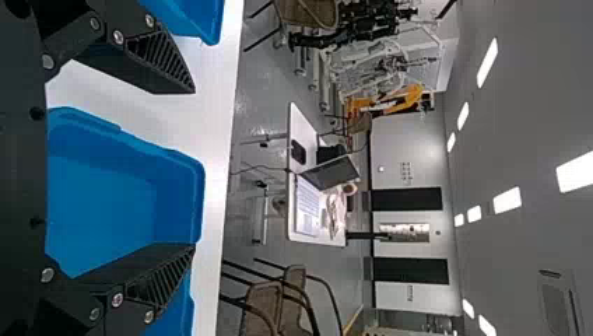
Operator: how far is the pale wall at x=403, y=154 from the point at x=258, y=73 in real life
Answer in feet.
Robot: 20.2 feet.
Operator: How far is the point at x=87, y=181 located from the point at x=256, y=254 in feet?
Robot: 7.1 feet.
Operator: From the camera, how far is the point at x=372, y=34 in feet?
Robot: 10.8 feet.
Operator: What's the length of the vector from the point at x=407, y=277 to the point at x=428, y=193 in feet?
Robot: 7.7 feet.
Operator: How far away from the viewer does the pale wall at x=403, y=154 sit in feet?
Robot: 26.1 feet.
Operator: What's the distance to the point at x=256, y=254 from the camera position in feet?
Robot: 8.0 feet.
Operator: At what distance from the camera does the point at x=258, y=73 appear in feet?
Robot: 8.7 feet.
